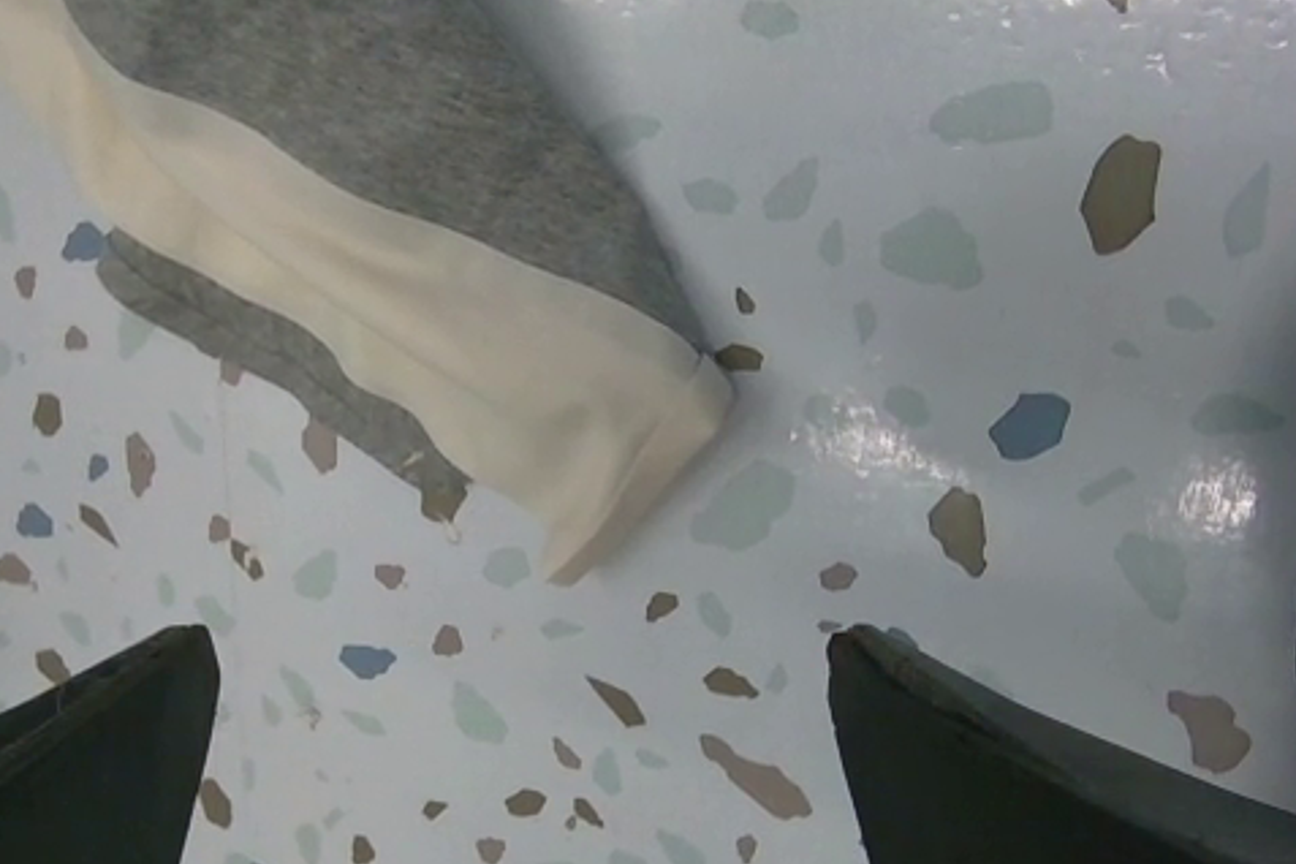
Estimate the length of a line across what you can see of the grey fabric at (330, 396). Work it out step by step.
True span ≈ 11.4 cm
Edges: (106, 244), (466, 489)
Apparent span = √((466 − 106)² + (489 − 244)²) = 435 px
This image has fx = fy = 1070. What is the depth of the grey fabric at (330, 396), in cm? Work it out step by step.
Depth = focal length × true span ÷ apparent span = 1070 × 11.4 ÷ 435 = 28.0 cm
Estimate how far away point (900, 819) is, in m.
0.12
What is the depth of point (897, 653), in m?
0.13
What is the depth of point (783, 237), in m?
0.22
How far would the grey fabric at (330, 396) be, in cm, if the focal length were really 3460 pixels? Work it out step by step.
Depth = focal length × true span ÷ apparent span = 3460 × 11.4 ÷ 435 = 90.7 cm
